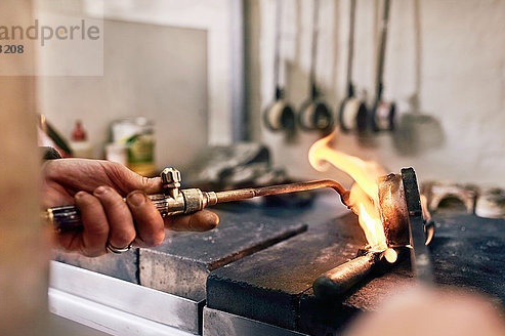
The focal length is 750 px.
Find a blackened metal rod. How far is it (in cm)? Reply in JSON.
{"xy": [345, 276], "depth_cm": 69.5}
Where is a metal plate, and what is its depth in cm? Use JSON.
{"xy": [127, 296], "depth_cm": 83.3}
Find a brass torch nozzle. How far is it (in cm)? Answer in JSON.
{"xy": [283, 191], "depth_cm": 76.2}
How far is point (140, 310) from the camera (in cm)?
82.5
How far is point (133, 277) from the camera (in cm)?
84.2
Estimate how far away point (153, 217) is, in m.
0.702
